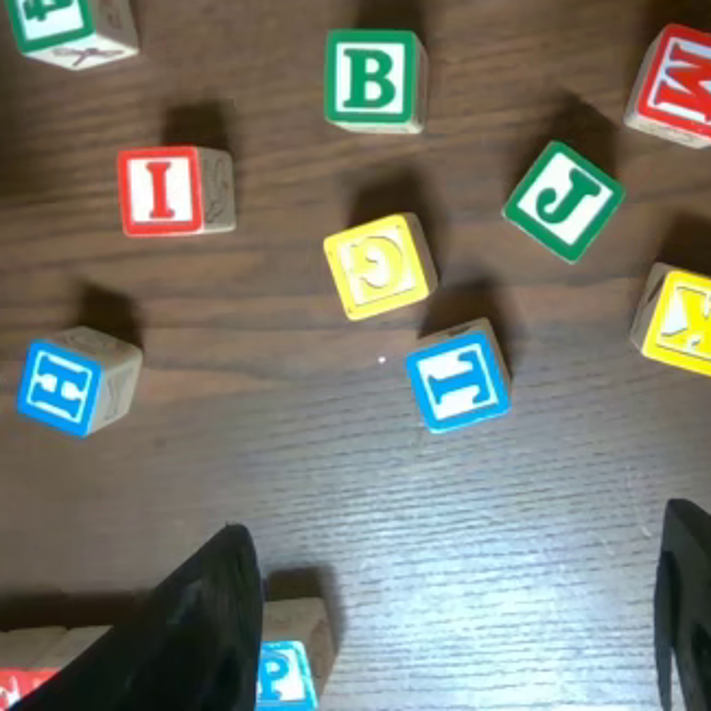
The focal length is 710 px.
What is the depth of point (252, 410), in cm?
29.0
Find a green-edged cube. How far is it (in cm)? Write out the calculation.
Position in the image: (375, 57)
Opposite edges: (376, 31), (376, 132)
Apparent size = 132 - 31 = 101 px
Physical size: about 3.2 cm
Distance from the camera = focal length * physical size / apparent size = 710 * 3.2 / 101 = 22.5 cm
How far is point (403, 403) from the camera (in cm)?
28.2
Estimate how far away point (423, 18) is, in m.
0.259
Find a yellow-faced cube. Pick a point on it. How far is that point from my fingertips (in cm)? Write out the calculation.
Where the fingertips would meet: at (437, 574), depth: about 9.5 cm
Yellow-faced cube: at (375, 252), depth: about 24.4 cm
Ahead = object depth - fingertip depth = 24.4 - 9.5 = 14.9 cm
Right of the fingertips: about -2.2 cm
Down from the fingertips: about -5.6 cm
Distance = sqrt(ahead^2 + right^2 + down^2) = sqrt(14.9^2 + (-2.2)^2 + (-5.6)^2) = 16.1 cm
